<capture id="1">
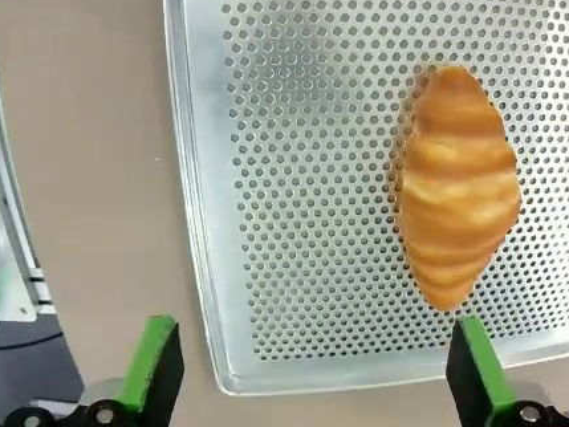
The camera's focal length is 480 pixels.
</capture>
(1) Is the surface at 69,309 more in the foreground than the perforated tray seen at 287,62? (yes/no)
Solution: no
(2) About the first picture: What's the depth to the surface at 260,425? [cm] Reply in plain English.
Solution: Relative to the camera, the surface at 260,425 sits at a depth of 36.9 cm.
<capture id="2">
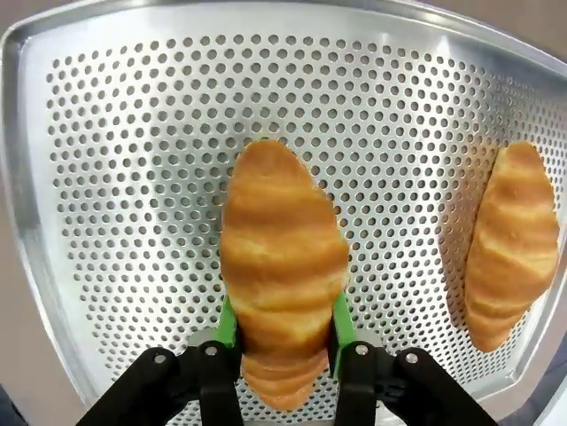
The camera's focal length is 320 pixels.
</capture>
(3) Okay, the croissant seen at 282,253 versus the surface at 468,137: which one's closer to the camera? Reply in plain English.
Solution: In the depth comparison of the croissant seen at 282,253 and the surface at 468,137, the closer one is the croissant seen at 282,253.
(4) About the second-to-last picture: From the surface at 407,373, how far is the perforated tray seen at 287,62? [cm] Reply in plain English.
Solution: distance from the surface at 407,373 to the perforated tray seen at 287,62 is roughly 23.7 cm
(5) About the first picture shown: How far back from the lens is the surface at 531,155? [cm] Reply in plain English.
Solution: The distance between the camera and the surface at 531,155 comes out to 26.7 cm.
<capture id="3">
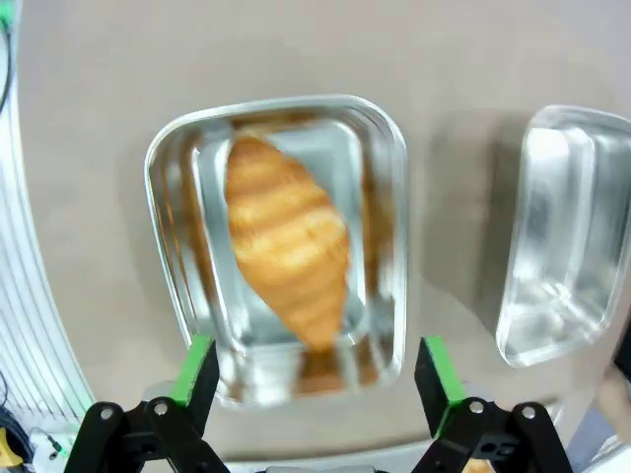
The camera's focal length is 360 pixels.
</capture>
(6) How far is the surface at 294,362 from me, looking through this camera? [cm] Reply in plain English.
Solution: The image puts the surface at 294,362 at a depth of 24.9 cm.
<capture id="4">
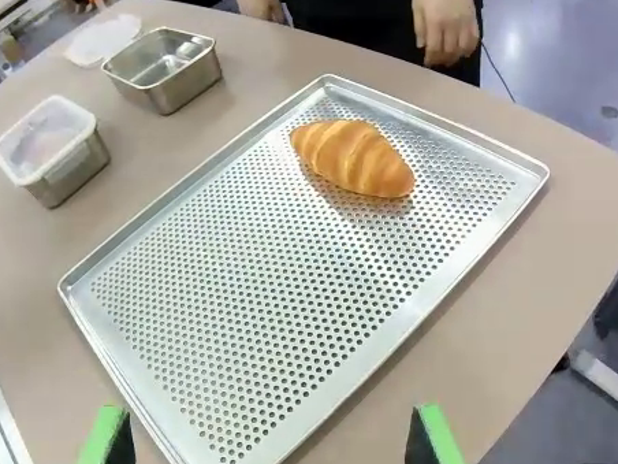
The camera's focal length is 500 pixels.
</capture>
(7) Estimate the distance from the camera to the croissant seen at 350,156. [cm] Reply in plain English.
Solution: The camera sees the croissant seen at 350,156 at a depth of 44.3 cm.
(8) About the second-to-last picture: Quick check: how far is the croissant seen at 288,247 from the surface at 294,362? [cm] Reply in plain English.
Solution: The 3D distance between the croissant seen at 288,247 and the surface at 294,362 comes to 10.3 cm.
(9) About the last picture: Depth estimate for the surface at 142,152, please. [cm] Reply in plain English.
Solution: The distance between the camera and the surface at 142,152 comes out to 60.3 cm.
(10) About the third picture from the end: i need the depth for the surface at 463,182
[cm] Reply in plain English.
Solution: Measured from the camera, the surface at 463,182 is 17.0 cm away.
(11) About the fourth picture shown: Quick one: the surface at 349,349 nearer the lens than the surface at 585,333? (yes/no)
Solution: yes
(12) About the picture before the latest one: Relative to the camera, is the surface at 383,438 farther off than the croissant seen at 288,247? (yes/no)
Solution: yes
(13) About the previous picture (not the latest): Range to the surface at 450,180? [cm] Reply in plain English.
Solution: Looking through the camera, the surface at 450,180 is about 23.4 cm away.
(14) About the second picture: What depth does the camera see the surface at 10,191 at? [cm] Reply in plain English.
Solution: Along the camera's viewing axis, the surface at 10,191 is 13.1 cm out.
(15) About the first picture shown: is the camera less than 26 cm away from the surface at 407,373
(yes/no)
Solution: no
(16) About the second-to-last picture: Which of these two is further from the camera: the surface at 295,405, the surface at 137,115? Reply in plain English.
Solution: Looking at the surface at 295,405 and the surface at 137,115, the one further back is the surface at 295,405.
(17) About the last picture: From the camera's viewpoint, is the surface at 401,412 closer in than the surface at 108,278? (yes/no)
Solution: yes
